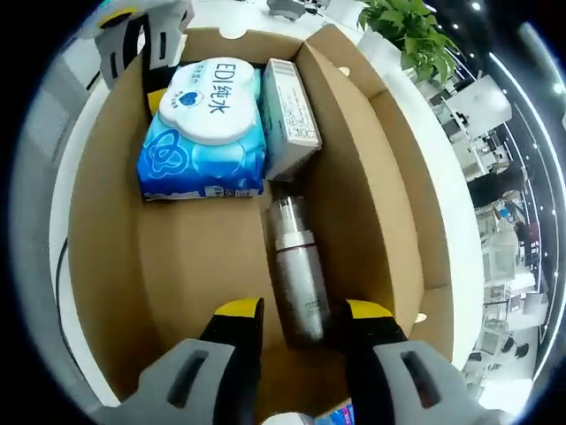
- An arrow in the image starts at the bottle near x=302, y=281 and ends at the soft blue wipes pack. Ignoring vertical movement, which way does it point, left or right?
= left
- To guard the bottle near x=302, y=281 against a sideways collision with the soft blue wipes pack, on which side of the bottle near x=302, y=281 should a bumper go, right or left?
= left
